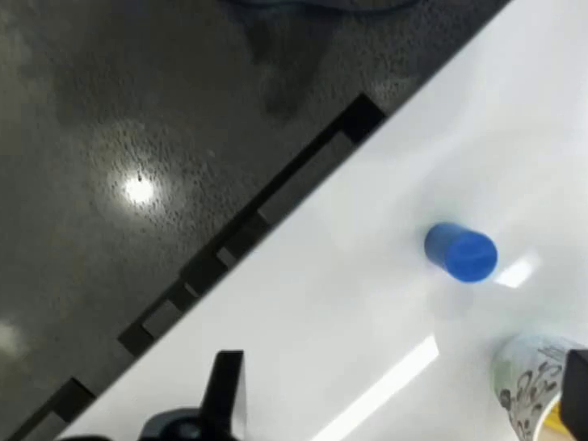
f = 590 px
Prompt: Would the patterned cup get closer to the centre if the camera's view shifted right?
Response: yes

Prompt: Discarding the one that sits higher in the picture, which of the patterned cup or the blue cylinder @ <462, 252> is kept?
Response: the patterned cup

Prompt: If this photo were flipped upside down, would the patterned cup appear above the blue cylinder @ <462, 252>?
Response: yes

